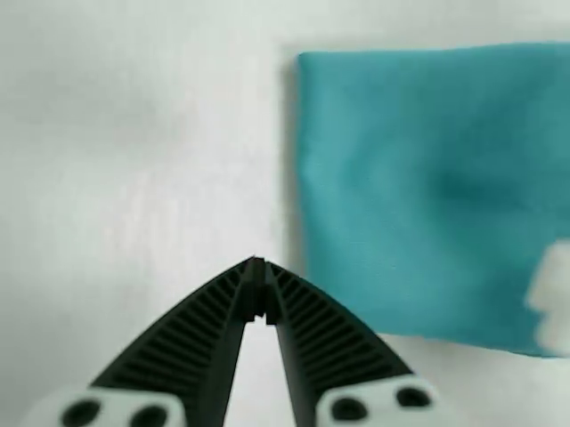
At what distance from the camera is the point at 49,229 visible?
20.0 cm

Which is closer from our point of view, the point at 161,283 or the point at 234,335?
the point at 234,335

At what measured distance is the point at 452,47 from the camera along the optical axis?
0.182 metres

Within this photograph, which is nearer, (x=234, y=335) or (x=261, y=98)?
(x=234, y=335)

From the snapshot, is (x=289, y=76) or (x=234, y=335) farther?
(x=289, y=76)

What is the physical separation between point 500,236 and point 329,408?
0.156 m

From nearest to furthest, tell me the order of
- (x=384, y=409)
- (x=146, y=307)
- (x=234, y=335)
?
(x=384, y=409), (x=234, y=335), (x=146, y=307)

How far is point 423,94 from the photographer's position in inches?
7.27

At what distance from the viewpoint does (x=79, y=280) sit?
0.672ft

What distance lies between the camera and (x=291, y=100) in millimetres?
187

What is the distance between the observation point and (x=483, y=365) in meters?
0.213

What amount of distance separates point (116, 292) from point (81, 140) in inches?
3.04

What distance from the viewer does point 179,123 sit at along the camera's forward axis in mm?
190

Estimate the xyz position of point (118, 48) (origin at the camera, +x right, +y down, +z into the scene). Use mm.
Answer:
(-76, -75, 184)

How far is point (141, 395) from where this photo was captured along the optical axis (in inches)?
2.90

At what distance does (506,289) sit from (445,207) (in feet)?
0.165

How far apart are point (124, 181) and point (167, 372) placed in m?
0.132

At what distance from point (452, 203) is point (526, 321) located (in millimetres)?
68

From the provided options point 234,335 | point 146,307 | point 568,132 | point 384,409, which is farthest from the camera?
point 146,307

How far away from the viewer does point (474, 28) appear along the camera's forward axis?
0.181m

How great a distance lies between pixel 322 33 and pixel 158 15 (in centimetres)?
7.4

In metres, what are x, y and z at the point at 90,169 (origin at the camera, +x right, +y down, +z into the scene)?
(-0.093, -0.021, 0.194)

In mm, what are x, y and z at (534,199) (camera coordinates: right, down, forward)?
(116, -6, 187)
